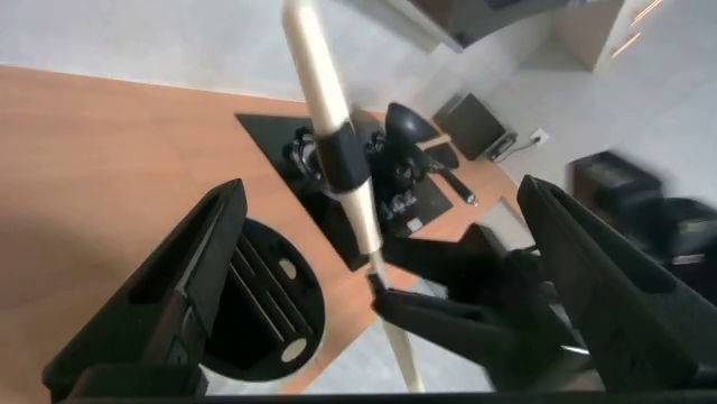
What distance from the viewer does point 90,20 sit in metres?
0.47

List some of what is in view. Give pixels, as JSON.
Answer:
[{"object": "black stove", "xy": [370, 168]}, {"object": "handle", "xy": [314, 67]}]

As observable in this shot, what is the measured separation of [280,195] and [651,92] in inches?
71.44

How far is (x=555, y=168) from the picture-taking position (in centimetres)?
186.6

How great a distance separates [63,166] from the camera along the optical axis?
421 mm

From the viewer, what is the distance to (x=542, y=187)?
0.12m

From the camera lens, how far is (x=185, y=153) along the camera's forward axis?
55.6 cm

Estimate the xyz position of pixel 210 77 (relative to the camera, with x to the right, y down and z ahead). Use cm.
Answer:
(-27.9, -23.8, 68.3)

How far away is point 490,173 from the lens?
1757 millimetres

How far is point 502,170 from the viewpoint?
1959 millimetres

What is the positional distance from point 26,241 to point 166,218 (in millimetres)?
141

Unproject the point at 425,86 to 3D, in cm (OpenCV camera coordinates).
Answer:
(24.5, -43.0, 133.3)

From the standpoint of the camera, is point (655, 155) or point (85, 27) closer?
point (85, 27)

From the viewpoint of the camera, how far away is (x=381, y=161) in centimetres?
95.9

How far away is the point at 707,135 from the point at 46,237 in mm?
2158

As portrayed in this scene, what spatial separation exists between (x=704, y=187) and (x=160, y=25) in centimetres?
205.7

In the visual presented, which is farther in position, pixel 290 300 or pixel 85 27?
pixel 85 27

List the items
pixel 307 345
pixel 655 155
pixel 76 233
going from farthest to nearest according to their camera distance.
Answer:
1. pixel 655 155
2. pixel 76 233
3. pixel 307 345
